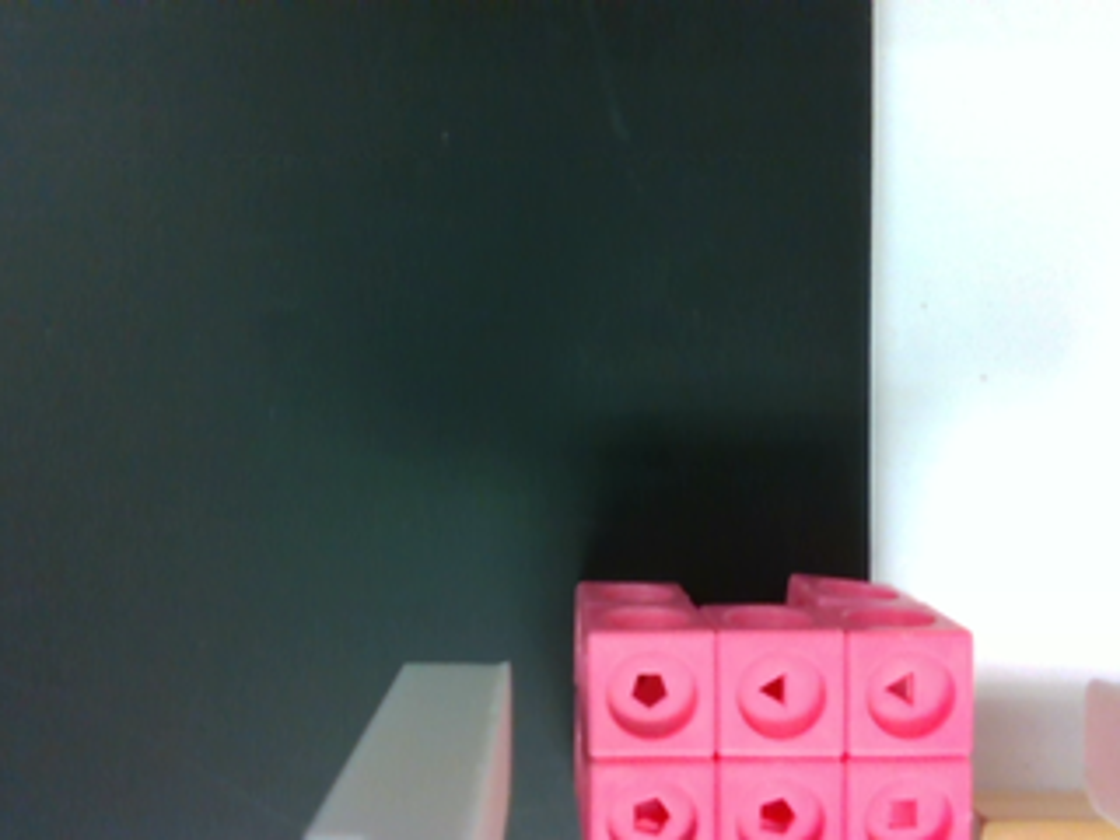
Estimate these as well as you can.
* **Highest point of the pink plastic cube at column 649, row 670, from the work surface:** 4.0 cm
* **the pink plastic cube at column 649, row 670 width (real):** 1.9 cm
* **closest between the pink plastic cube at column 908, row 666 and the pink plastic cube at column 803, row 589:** the pink plastic cube at column 908, row 666
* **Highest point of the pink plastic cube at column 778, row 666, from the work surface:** 4.0 cm
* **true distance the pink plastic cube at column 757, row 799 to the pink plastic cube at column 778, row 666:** 2.1 cm
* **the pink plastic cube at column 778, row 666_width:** 1.9 cm
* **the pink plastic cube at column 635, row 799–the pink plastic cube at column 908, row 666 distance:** 4.6 cm
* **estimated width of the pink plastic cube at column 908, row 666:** 1.9 cm
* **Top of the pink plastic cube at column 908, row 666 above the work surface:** 4.0 cm
